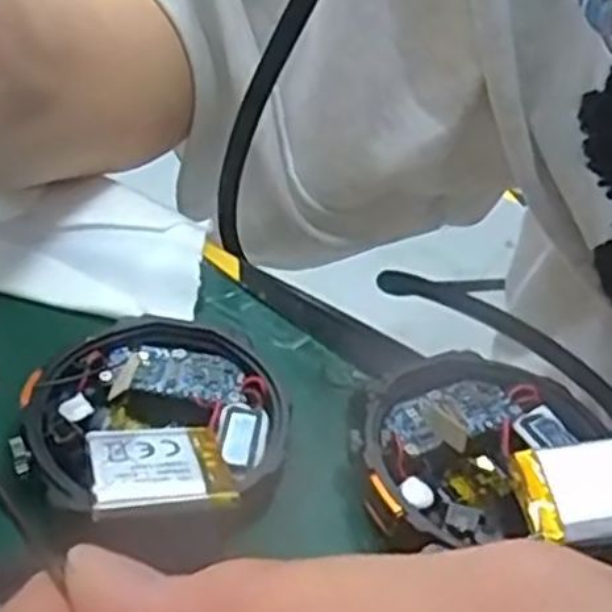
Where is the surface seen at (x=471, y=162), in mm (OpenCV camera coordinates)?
(54, -47, 286)

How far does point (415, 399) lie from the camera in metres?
0.179

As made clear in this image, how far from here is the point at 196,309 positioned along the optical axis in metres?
0.202

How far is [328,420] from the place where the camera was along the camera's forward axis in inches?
7.22

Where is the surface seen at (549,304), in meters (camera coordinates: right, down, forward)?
(0.097, -0.001, 0.359)

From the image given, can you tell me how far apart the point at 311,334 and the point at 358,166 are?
0.299 feet

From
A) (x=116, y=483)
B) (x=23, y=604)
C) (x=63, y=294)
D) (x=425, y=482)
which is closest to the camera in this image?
(x=23, y=604)

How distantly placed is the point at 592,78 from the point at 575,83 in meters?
0.010

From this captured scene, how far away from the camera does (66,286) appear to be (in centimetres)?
20.1

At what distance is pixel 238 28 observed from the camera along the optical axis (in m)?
0.268

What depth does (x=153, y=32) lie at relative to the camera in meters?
0.253

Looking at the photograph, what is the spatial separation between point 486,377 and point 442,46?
12.1cm

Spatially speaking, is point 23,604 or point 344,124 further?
point 344,124

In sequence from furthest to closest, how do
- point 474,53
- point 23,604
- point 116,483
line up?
point 474,53 > point 116,483 > point 23,604

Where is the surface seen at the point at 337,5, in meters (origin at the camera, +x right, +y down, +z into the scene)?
(0.009, -0.087, 0.248)

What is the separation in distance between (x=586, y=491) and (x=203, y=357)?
0.249 ft

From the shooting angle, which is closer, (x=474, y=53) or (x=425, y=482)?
(x=425, y=482)

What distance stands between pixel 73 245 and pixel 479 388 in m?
0.101

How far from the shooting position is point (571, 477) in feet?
0.529

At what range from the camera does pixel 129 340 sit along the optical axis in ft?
0.595

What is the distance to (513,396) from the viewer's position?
0.598 feet

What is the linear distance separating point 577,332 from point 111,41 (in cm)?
20.6
